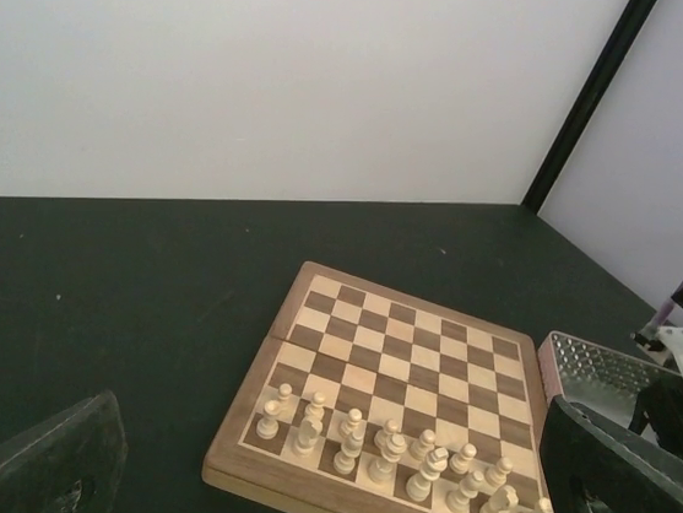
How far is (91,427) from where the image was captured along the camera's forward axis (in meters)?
0.082

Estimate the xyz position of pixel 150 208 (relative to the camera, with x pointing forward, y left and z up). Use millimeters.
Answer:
(628, 252, 64)

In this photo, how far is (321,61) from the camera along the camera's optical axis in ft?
2.188

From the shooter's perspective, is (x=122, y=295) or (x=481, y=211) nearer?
(x=122, y=295)

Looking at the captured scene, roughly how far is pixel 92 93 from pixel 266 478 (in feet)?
1.613

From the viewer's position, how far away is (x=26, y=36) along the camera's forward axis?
1.683 ft

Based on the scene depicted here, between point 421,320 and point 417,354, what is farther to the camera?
point 421,320

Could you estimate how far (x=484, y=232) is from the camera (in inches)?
32.25

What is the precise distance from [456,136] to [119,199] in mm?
558

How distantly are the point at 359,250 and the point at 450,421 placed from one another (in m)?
0.294

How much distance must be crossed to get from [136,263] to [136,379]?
166 millimetres

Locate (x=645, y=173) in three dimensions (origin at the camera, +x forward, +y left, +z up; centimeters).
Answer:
(82.1, -51.7, 14.1)

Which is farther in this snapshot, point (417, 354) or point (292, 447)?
point (417, 354)

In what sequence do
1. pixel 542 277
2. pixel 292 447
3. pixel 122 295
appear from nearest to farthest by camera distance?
1. pixel 292 447
2. pixel 122 295
3. pixel 542 277

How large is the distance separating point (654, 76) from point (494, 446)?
28.10 inches

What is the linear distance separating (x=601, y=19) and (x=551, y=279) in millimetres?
457

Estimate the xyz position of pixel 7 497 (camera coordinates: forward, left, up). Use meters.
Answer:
(0.062, 0.044, -0.032)

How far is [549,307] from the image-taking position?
0.679 metres

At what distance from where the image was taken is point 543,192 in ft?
3.246

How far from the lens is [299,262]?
0.613 m

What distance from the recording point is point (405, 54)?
0.711 meters

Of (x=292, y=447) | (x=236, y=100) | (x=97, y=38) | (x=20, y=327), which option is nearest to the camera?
(x=292, y=447)

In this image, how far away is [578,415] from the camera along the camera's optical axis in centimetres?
8.3
